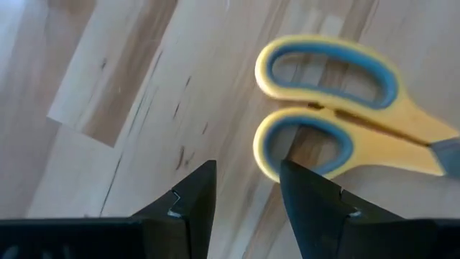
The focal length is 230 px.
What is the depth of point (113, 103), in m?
0.143
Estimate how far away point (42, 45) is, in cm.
14.7
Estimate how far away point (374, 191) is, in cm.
12.2
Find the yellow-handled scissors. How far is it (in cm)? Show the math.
Position in the image: (414, 144)
Edges: (353, 43), (357, 166)
Span in the image = sqrt((357 - 353)^2 + (166 - 43)^2) = 123 px
True span: about 6.2 cm
Depth = focal length * true span / span in the image = 230 * 6.2 / 123 = 11.6 cm
